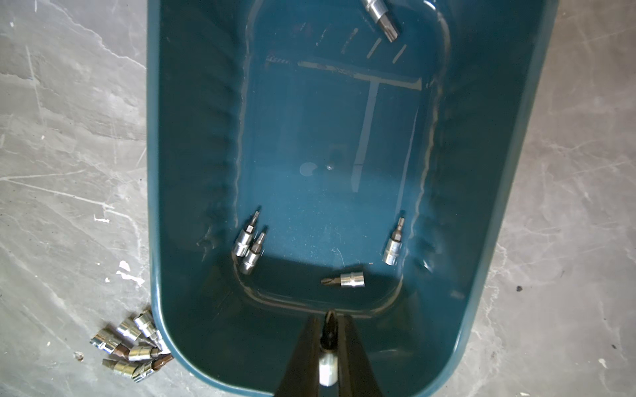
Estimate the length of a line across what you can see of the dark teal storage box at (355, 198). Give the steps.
True size ≈ 16.8 cm
Edge pixels: (148, 198), (506, 198)
Size in the image = 506 - 148 = 358 px
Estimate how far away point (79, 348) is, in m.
0.21
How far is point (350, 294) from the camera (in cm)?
18.1
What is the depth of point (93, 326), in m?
0.20
